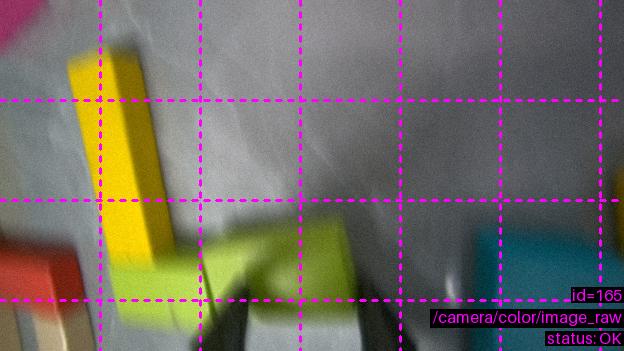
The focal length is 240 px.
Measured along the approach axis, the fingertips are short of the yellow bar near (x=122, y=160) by 2.9 cm.
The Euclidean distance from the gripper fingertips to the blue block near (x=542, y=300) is 7.5 cm.
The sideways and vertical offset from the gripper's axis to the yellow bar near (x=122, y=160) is 7.5 cm to the left and 4.1 cm up.
